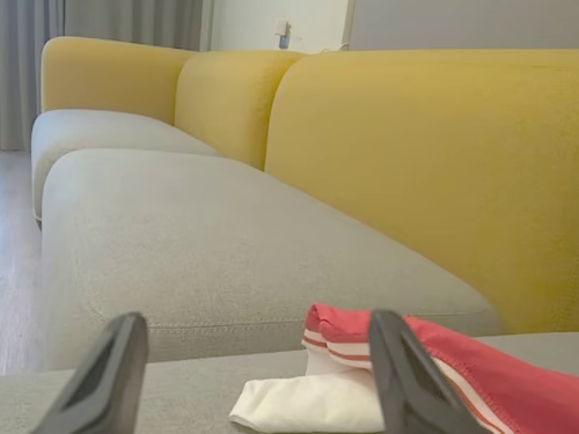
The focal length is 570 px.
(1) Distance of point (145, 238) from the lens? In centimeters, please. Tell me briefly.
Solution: Around 75.2cm.
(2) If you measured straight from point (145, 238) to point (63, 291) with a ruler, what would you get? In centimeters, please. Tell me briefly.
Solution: Close to 12.8cm.
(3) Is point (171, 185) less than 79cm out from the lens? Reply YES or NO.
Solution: NO.
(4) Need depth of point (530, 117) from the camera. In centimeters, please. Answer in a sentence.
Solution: Its depth is about 81.8cm.
